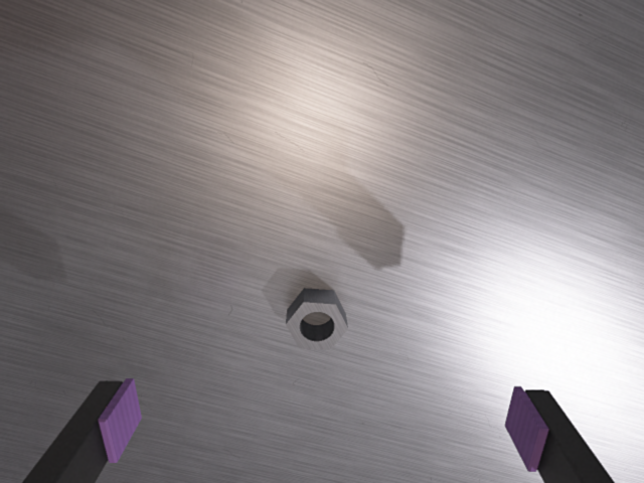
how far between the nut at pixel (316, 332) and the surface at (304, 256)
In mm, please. 30
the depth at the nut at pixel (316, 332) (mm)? 148
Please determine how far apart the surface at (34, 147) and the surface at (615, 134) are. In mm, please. 183
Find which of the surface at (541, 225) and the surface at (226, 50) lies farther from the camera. surface at (541, 225)
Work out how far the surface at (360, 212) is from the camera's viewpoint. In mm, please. 136
